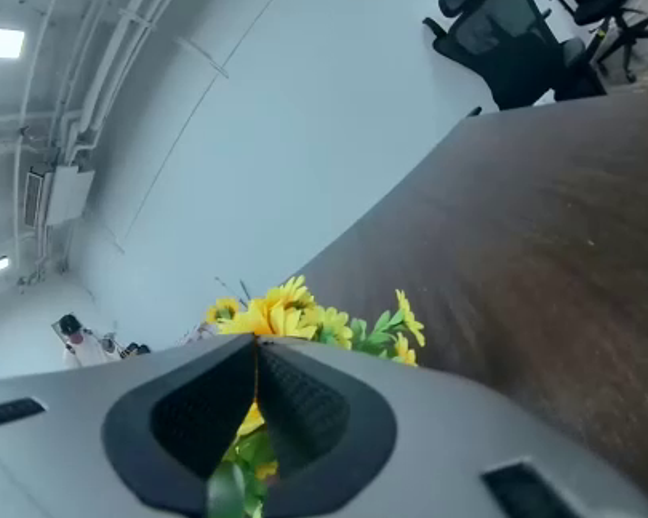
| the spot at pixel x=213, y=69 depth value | 142.1 centimeters |
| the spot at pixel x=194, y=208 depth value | 202.2 centimeters |
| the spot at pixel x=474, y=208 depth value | 33.9 centimeters |
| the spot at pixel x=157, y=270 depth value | 248.1 centimeters |
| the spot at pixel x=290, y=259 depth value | 211.7 centimeters |
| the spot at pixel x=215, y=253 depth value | 221.7 centimeters |
